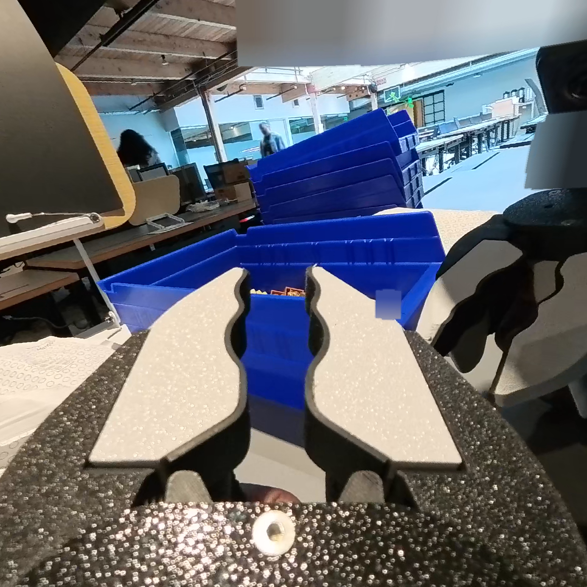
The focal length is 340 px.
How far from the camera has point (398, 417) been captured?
2.78 inches

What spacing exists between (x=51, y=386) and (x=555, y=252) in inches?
15.08

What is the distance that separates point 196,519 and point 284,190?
0.662 metres

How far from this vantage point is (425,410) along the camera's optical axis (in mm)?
73

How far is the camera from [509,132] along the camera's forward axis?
515.2 centimetres

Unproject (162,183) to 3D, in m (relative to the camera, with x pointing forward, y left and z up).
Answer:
(1.907, 0.742, 0.612)

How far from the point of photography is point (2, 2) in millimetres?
449

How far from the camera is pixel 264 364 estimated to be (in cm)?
25.3

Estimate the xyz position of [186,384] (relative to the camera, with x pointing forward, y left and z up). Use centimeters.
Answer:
(7.5, 2.4, -2.1)

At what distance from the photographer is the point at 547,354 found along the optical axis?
4.87 inches

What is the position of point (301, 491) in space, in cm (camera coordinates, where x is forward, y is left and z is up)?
(19.5, -0.4, -11.5)

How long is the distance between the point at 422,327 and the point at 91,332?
49.6cm

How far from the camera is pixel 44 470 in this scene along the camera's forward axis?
0.189 ft

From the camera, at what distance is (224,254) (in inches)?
18.98

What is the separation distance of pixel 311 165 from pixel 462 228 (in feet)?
0.969

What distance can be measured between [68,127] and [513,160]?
1.891m

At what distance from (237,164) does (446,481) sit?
2950 millimetres

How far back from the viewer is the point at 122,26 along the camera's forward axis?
4.301 metres
